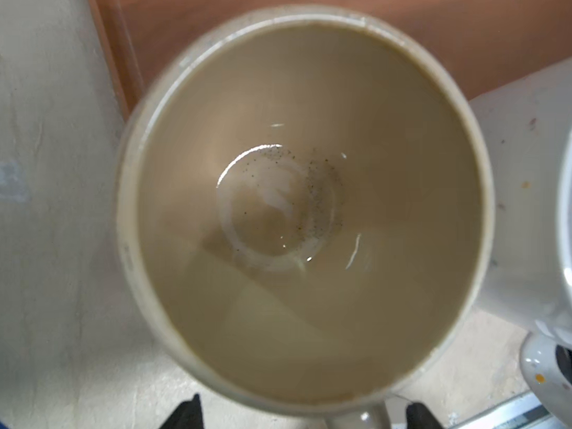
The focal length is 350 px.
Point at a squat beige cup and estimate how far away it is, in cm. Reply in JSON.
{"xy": [306, 204], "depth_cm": 16.6}
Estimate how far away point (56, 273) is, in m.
0.148
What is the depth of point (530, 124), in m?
0.095
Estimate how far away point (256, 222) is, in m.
0.161
